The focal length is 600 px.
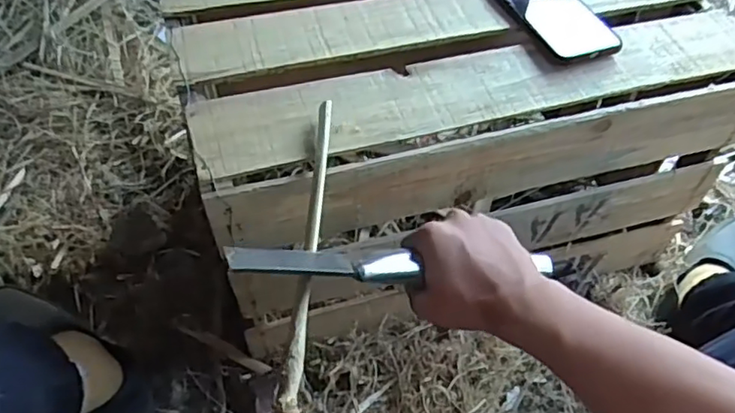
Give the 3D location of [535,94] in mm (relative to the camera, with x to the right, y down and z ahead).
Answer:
(163, -107, 576)

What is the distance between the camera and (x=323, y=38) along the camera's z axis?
623 millimetres

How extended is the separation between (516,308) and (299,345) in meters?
0.154

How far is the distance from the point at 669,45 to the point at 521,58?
0.536 ft

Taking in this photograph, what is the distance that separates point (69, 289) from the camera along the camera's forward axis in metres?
0.836

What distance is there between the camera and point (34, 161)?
96.5 cm

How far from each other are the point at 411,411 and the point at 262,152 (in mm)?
364

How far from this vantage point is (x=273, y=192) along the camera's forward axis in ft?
1.720

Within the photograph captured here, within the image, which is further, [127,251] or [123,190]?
[123,190]

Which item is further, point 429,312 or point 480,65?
point 480,65

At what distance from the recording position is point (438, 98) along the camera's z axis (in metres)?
0.573

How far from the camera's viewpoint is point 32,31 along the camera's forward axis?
109.9cm

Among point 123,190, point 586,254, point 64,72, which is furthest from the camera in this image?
point 64,72

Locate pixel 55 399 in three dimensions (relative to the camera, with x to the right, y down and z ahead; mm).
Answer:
(-268, 167, 523)

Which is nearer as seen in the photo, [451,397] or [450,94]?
[450,94]

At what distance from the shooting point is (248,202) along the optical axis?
1.750 ft

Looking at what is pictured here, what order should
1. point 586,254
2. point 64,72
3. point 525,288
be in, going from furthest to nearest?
point 64,72
point 586,254
point 525,288

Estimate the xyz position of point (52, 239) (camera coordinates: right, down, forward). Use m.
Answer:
(-0.457, 0.049, 0.895)

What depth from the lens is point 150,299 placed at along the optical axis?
0.801 metres

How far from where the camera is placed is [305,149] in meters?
0.528

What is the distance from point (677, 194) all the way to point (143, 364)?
0.699m

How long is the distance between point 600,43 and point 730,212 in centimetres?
48.9

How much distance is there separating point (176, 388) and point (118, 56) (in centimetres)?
62.3
